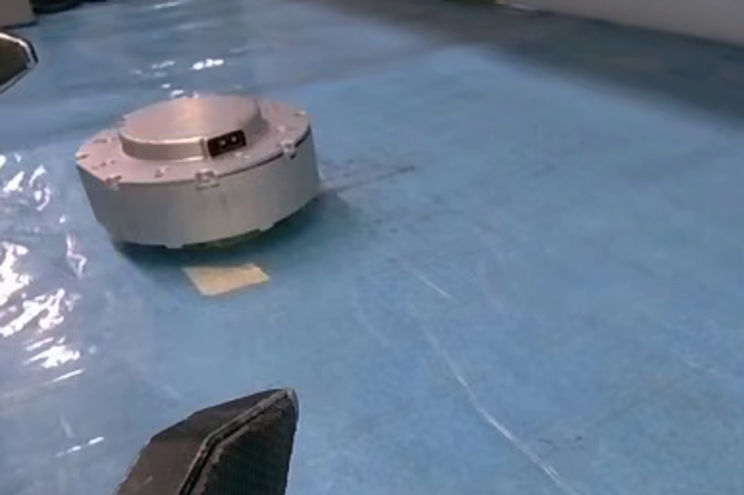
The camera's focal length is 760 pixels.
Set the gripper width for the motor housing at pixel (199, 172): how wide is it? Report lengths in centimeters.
9.3
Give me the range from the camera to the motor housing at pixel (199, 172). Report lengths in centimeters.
28.7
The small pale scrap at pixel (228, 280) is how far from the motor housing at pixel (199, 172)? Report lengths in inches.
1.7
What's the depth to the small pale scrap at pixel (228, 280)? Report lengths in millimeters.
289
